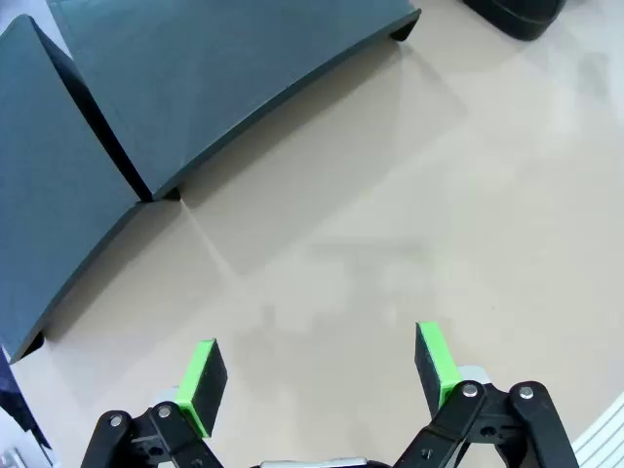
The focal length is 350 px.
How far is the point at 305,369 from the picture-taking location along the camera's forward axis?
9.58 inches

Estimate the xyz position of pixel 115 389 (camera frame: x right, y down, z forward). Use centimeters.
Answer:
(-18.0, 13.5, 26.6)

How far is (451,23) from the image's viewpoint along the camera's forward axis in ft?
0.819

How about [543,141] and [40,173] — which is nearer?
[40,173]

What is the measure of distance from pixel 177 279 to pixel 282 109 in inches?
6.16

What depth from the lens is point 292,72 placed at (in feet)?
0.648

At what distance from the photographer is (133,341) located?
10.50 inches

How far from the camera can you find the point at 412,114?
0.248m

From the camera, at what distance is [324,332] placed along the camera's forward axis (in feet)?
0.800

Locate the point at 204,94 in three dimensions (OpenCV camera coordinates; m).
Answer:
(-0.068, -0.090, 0.199)

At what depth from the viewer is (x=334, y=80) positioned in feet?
0.852

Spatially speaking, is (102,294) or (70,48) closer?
(70,48)

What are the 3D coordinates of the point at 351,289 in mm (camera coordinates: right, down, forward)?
(26, 34, 244)

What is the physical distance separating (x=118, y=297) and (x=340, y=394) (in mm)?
201

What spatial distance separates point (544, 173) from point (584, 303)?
0.106 m

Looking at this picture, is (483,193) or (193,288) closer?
(483,193)

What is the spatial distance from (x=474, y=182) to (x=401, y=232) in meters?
0.066

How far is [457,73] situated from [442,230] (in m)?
0.129

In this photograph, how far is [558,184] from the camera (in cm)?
22.6

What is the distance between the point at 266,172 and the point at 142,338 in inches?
6.76

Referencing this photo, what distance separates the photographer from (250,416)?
0.807 feet
